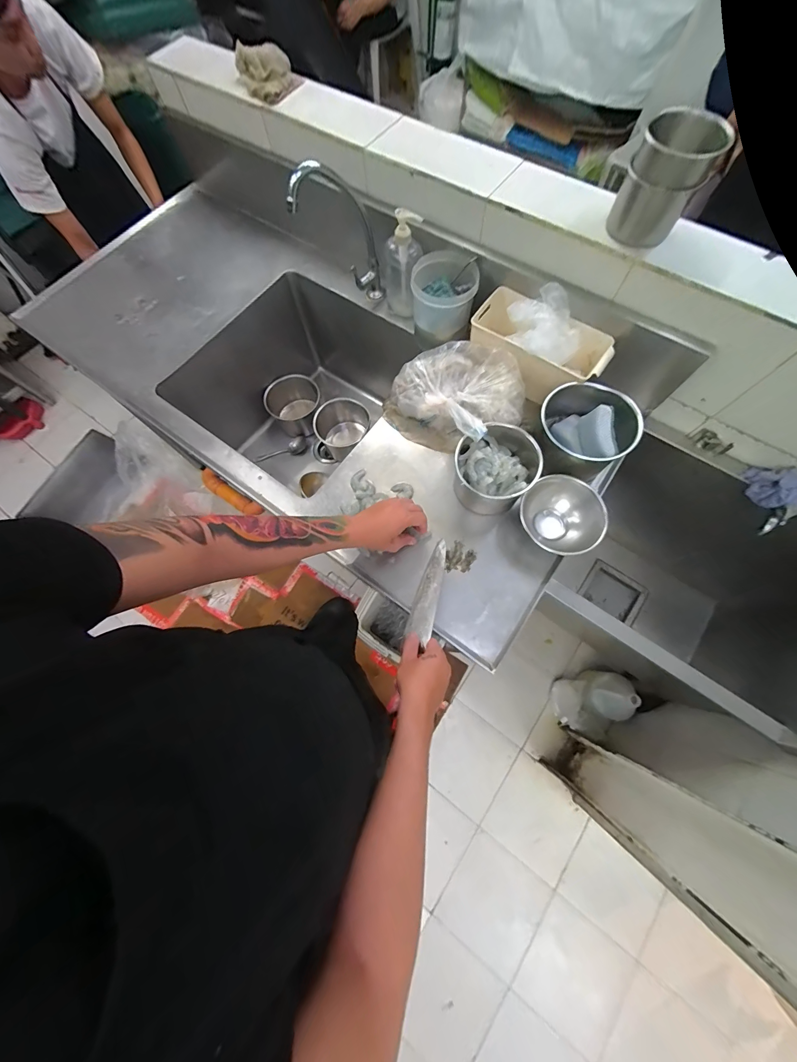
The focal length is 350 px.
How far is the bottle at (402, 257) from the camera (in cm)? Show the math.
Opposite edges: (409, 211), (392, 314)
Real size ≈ 25.3 cm
Size in the image = √((409 − 392)² + (314 − 211)²) = 104 px
Depth = focal length × real size ÷ size in the image = 350 × 25.3 ÷ 104 = 85.1 cm
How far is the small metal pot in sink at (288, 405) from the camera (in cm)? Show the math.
Opposite edges: (292, 374), (292, 437)
Real size ≈ 22.4 cm
Size in the image = 437 − 374 = 63 px
Depth = focal length × real size ÷ size in the image = 350 × 22.4 ÷ 63 = 124.4 cm
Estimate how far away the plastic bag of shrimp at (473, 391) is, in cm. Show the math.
Opposite edges: (385, 402), (525, 402)
Real size ≈ 30.1 cm
Size in the image = 525 − 385 = 140 px
Depth = focal length × real size ÷ size in the image = 350 × 30.1 ÷ 140 = 75.2 cm
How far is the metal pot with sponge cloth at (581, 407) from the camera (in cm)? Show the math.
Opposite edges: (538, 433), (643, 433)
Real size ≈ 21.1 cm
Size in the image = 643 − 538 = 105 px
Depth = focal length × real size ÷ size in the image = 350 × 21.1 ÷ 105 = 70.3 cm
